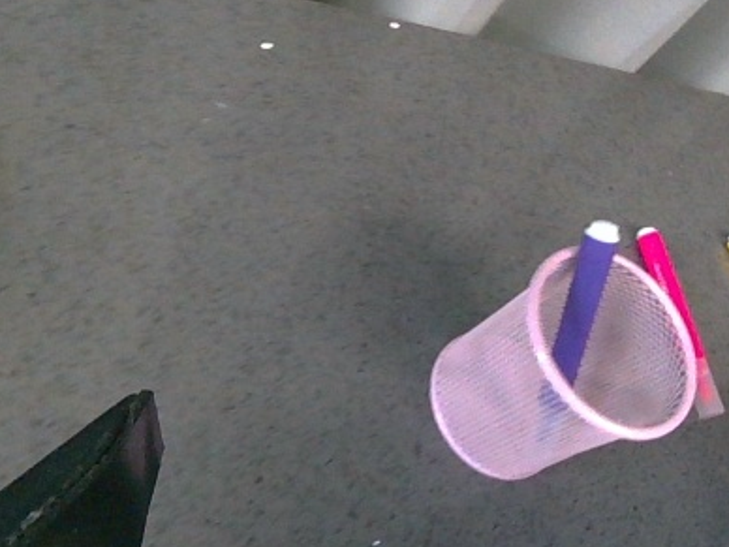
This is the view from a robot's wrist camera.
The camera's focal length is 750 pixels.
How far from the camera would you say the purple pen at x=583, y=299 is? Around 33.6 centimetres.
Which is nearer to the camera, would you say: the cup at x=540, y=388 or the pink pen at x=658, y=258? That would be the cup.
Estimate the camera's range to the spot at pixel x=493, y=121. Estimated at 50.9 centimetres.
Estimate the distance that separates the spot at pixel x=493, y=121 and the pink pen at x=658, y=258. The distance is about 14.5 centimetres.
Compute the depth of the spot at pixel x=220, y=397 in camera coordinates. The camera is 33.8 centimetres from the spot at pixel x=220, y=397.
